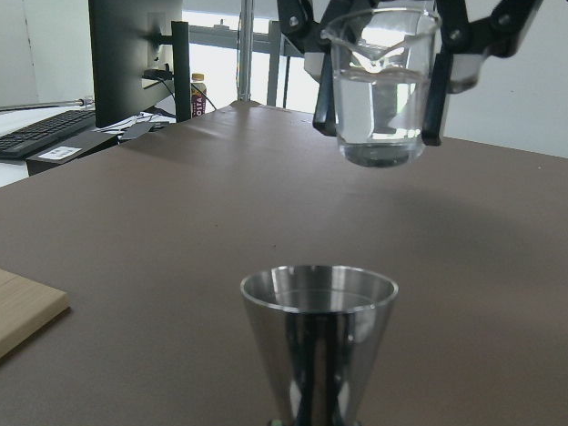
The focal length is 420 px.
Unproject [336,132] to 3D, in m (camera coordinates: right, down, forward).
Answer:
(0.026, -0.039, 0.207)

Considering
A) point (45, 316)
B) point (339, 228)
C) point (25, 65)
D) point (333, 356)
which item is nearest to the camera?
point (333, 356)

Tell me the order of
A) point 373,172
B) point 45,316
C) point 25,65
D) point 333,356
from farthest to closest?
1. point 25,65
2. point 373,172
3. point 45,316
4. point 333,356

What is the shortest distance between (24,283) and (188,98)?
30.43 inches

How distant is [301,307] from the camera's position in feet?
0.501

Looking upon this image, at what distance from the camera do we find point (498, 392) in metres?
0.372

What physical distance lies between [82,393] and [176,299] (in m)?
0.133

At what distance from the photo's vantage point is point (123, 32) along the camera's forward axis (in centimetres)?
88.4

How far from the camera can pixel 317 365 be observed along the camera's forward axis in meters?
0.110

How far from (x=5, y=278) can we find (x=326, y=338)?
1.423 ft

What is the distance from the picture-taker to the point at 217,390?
34.9 centimetres

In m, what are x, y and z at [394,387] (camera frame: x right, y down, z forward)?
(0.097, 0.152, 0.368)

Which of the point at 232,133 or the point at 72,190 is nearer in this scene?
the point at 72,190

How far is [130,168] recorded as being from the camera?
77.0 centimetres

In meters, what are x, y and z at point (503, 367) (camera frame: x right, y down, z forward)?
(0.209, 0.147, 0.400)

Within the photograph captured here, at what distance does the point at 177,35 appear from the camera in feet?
3.379

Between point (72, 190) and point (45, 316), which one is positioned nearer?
point (45, 316)

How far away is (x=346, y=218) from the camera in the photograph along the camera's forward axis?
2.169ft

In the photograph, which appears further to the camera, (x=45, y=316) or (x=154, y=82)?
(x=154, y=82)

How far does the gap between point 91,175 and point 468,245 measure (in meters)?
0.620

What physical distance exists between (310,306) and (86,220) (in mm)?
515

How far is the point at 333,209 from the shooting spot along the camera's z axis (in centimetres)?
68.8

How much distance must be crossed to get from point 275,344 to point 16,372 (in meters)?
0.334
